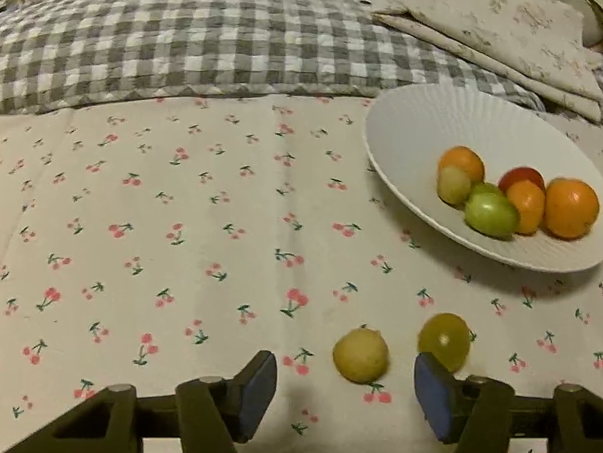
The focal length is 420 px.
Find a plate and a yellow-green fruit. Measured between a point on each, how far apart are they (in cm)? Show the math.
Plate: pixel (414, 124), depth ~ 32.8 cm
Yellow-green fruit: pixel (443, 337), depth ~ 20.9 cm
Difference in the image plane ~ 15.2 cm
Depth difference = 32.8 - 20.9 = 11.9 cm
Total distance = sqrt(difference in the image plane**2 + depth difference**2) = sqrt(15.2**2 + 11.9**2) = 19.3 cm
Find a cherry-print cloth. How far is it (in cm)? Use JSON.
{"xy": [150, 243], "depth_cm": 24.3}
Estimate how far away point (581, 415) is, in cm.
8.1
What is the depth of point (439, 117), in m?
0.344
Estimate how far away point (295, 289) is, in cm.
23.9
